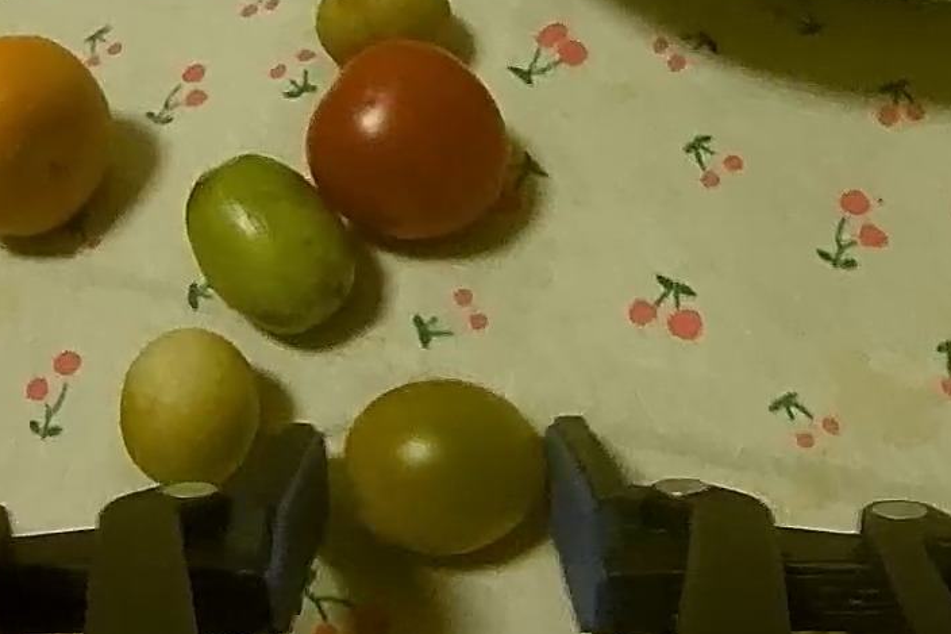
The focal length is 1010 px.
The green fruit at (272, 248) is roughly 3.5 centimeters across.
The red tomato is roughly 3.8 centimeters across.
